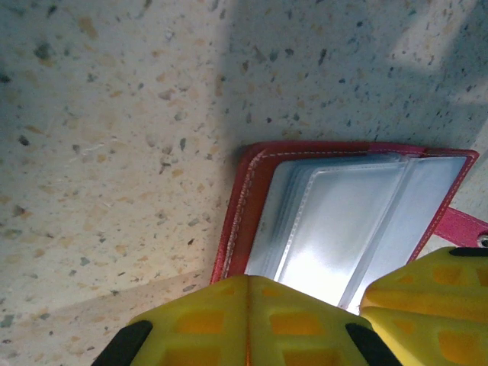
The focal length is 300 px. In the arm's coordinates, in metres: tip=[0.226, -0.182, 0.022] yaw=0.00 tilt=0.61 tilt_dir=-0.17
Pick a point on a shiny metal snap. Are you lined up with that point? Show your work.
Shiny metal snap: at (483, 238)
Going straight down, the gripper lands at: (236, 277)
Offset right in the image ≈ 0.161 m
Offset up in the image ≈ -0.049 m, ignoring height (the point only appears above the landing spot because of the viewpoint)
Image right, in the arm's axes = (cos(yaw), sin(yaw)) = (cos(0.00), sin(0.00)) = (1.000, 0.000)
Image up, in the arm's axes = (-sin(yaw), cos(yaw)) = (0.000, 1.000)
Move = offset right × image right + offset up × image up = 0.161 × (1.000, 0.000) + (-0.049) × (0.000, 1.000) = (0.161, -0.049) m
New position = tip + move = (0.226, -0.182) + (0.161, -0.049) = (0.387, -0.231) m
Length of the move = √(0.161² + (-0.049)²) = 0.168 m
Lined up (within 0.02 m)? 0.168 ≥ 0.02, so no
